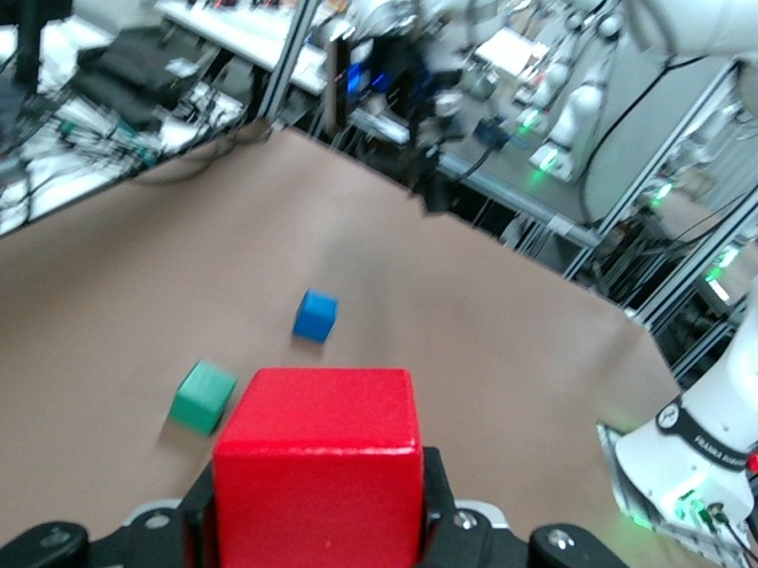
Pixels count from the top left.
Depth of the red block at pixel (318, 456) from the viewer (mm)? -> 117
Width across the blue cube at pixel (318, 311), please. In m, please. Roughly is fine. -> 0.05
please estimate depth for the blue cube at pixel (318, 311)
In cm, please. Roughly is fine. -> 75
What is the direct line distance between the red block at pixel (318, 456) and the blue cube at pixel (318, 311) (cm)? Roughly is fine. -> 63
